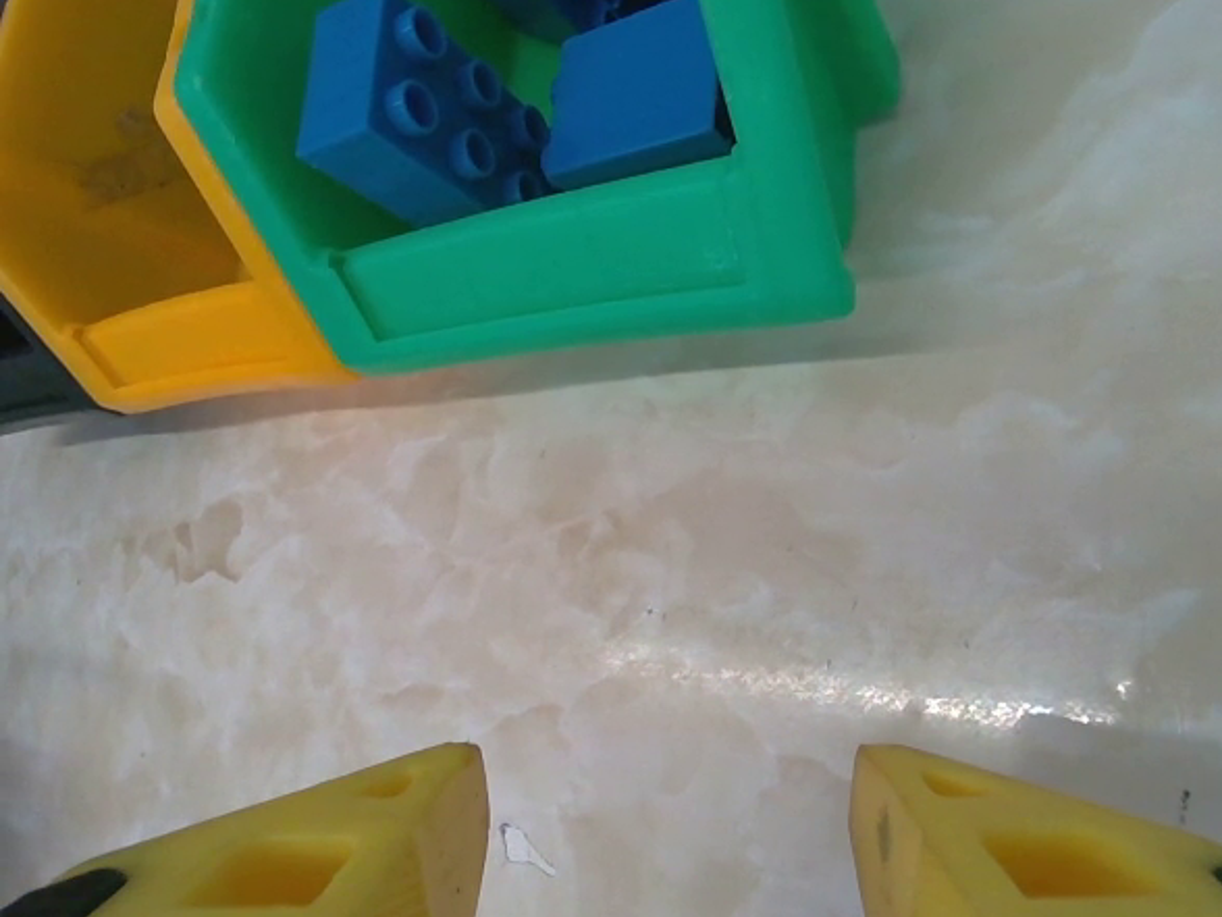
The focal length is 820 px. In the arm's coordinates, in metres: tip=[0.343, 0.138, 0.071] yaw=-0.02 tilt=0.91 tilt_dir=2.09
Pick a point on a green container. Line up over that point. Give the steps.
Green container: at (718, 244)
Spot straight below the gripper: (858, 762)
Offset right in the picture ≈ -0.002 m
Offset up in the picture ≈ 0.081 m
Picture right, in the arm's axes = (cos(yaw), sin(yaw)) = (cos(-0.02), sin(-0.02)) = (1.000, -0.020)
Picture up, in the arm's axes = (-sin(yaw), cos(yaw)) = (0.020, 1.000)
Move = offset right * picture right + offset up * picture up = -0.002 * (1.000, -0.020) + 0.081 * (0.020, 1.000) = (0.000, 0.081) m
Target = tip + move = (0.343, 0.138) + (0.000, 0.081) = (0.343, 0.219) m
Length of the move = sqrt(0.000^2 + 0.081^2) = 0.081 m
Lined up to begin with (within 0.02 m)? 0.081 >= 0.02, so no
